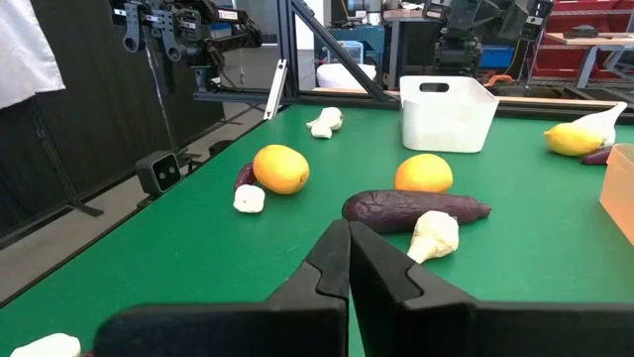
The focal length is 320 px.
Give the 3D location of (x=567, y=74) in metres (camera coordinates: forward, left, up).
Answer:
(3.146, -2.470, 1.031)

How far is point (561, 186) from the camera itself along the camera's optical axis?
0.407m

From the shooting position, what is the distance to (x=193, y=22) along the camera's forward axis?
717 millimetres

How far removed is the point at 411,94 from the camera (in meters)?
0.635

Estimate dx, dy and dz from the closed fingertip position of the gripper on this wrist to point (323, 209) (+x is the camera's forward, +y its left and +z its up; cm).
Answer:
(26.4, 0.4, -1.7)

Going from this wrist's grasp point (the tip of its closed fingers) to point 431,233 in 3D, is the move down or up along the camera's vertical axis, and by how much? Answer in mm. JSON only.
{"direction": "down", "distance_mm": 30}

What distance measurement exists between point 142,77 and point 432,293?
2737 millimetres

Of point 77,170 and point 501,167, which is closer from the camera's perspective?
point 501,167

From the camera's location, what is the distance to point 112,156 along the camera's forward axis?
219.1 centimetres

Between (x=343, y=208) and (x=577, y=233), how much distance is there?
0.239 m

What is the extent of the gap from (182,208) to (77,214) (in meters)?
1.981

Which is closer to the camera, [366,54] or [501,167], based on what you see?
[501,167]

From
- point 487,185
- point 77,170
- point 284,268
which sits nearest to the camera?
point 284,268

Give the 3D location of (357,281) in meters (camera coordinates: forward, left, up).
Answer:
(0.087, -0.011, -0.028)

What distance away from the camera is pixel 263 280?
27.7 centimetres

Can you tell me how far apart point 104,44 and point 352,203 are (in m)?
2.372

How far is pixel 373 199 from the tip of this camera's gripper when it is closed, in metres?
0.216

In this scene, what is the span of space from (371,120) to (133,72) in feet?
7.342

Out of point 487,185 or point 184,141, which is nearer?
point 487,185

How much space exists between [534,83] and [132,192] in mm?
3653

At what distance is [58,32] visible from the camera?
1.775m

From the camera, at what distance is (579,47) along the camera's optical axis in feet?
8.768

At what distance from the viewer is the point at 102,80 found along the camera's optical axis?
2.048m

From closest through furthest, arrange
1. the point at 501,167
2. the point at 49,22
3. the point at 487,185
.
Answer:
the point at 487,185 < the point at 501,167 < the point at 49,22

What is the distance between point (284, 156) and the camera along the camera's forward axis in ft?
1.270

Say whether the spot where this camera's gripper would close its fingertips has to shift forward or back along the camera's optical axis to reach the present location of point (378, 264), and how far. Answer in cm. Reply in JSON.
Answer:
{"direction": "back", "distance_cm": 3.4}

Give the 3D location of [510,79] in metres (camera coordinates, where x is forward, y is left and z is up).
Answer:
(2.267, -1.374, 0.707)
